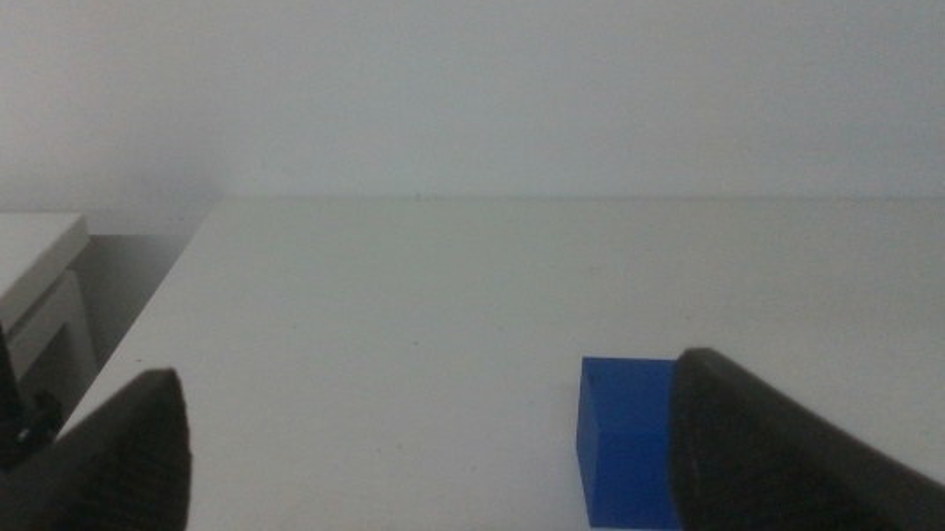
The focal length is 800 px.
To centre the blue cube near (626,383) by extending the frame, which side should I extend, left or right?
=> right
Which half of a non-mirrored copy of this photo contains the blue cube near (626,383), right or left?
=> right
